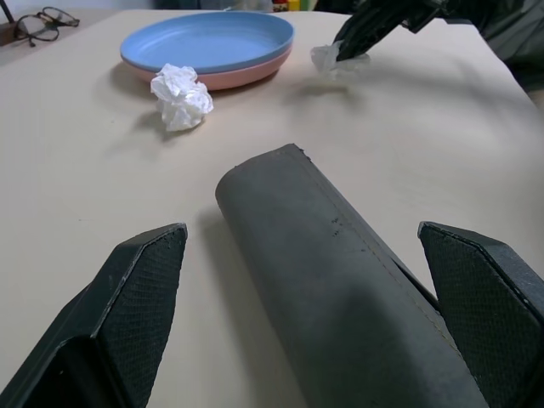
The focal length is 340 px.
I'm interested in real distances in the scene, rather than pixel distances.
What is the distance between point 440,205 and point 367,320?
0.122 meters

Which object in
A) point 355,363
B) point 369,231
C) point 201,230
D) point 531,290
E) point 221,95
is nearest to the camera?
point 531,290

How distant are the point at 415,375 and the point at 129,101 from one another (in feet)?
1.088

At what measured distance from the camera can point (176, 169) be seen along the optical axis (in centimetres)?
24.1

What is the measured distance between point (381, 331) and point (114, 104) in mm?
317

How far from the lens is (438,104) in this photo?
0.309 metres

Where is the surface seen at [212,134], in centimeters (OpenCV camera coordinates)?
(-4.8, -5.8, 27.7)

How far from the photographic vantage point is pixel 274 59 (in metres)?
0.335

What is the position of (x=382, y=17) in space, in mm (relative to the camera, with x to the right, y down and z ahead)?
(99, -165, 291)

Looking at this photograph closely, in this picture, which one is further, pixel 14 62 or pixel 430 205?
pixel 14 62

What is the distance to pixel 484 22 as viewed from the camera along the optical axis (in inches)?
33.84

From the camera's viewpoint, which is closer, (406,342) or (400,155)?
(406,342)

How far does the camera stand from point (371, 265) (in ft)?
0.423

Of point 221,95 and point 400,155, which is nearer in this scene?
point 400,155

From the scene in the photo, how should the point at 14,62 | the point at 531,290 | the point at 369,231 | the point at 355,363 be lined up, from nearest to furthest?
the point at 531,290, the point at 355,363, the point at 369,231, the point at 14,62

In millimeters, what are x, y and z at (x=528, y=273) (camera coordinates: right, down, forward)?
(51, 13, 65)

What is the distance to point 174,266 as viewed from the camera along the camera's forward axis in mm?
92

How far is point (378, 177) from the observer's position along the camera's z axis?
22.7 centimetres

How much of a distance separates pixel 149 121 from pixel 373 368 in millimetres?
269

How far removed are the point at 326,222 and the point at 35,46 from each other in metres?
0.545

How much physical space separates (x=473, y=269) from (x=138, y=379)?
0.246 ft

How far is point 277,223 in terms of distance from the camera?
0.501 ft

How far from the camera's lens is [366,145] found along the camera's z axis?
257 mm
